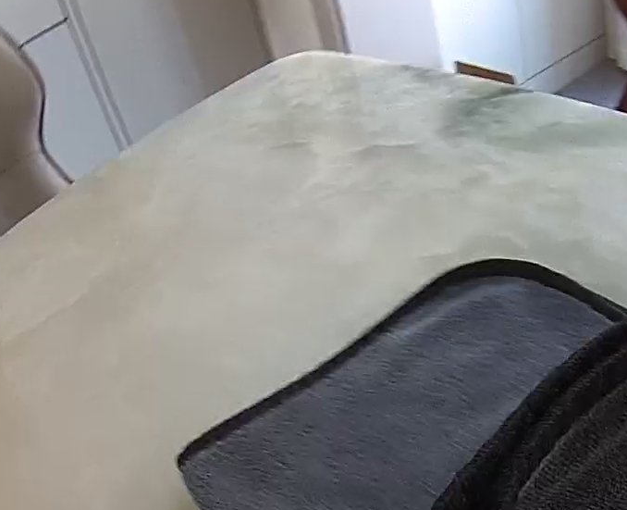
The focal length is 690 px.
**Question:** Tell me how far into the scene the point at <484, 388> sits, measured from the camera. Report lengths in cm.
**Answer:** 25.4 cm

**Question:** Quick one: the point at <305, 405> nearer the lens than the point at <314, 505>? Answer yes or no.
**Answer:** no

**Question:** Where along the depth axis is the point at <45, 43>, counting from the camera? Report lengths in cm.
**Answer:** 114.9 cm

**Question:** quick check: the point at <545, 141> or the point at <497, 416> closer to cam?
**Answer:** the point at <497, 416>

